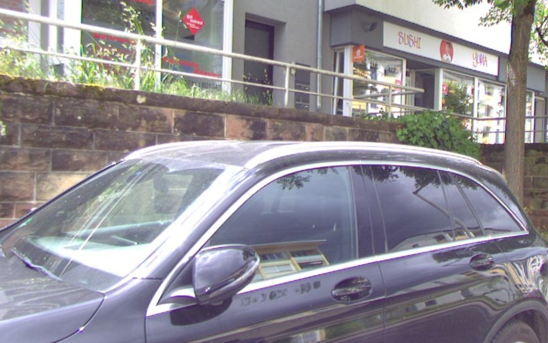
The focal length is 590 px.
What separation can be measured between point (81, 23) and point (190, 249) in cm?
187

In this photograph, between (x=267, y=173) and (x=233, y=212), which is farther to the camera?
(x=267, y=173)

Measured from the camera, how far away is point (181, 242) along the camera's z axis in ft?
11.6

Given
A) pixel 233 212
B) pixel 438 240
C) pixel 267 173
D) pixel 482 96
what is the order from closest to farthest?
pixel 233 212
pixel 267 173
pixel 438 240
pixel 482 96

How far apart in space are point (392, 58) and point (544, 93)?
7843 millimetres

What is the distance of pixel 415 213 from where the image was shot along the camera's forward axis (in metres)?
3.05

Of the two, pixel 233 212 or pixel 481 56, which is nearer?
pixel 233 212

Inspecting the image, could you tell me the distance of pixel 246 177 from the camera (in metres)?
2.15

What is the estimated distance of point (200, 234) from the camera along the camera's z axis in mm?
3716

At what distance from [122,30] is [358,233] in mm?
2413

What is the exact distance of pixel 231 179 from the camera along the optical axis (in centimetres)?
231

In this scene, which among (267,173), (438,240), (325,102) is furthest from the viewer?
(325,102)

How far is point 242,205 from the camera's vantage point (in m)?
2.21

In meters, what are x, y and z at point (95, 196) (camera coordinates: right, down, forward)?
(-0.93, 0.13, 3.13)

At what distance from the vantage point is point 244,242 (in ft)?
11.3

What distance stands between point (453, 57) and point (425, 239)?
11.6m

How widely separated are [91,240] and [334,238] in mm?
1618

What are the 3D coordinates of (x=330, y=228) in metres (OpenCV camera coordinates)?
(0.39, 0.38, 4.10)

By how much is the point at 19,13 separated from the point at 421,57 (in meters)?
10.5

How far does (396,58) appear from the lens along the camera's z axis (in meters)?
13.4

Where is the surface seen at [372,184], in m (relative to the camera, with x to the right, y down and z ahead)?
(0.47, 0.06, 2.79)

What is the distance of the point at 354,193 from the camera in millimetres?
2734

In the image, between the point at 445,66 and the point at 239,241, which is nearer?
the point at 239,241
